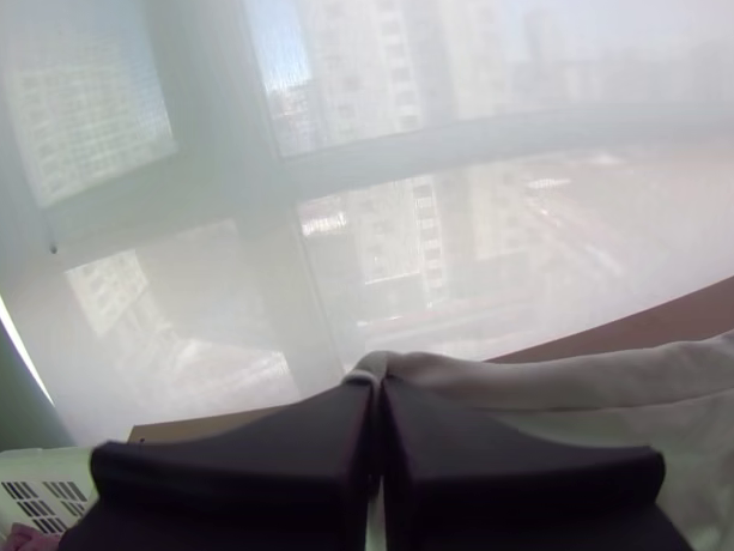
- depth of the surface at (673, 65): 18.2 inches
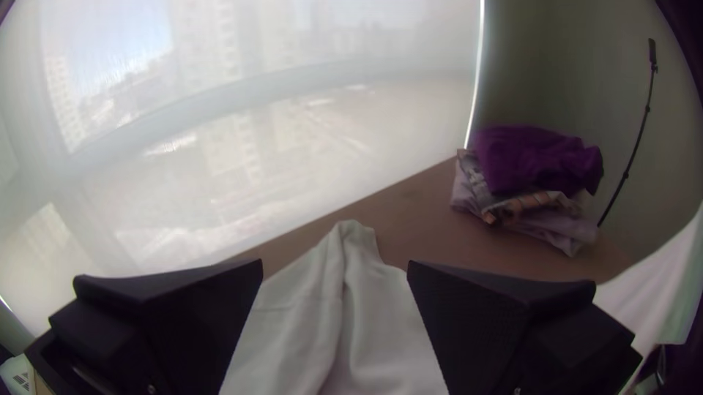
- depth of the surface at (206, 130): 17.1 inches
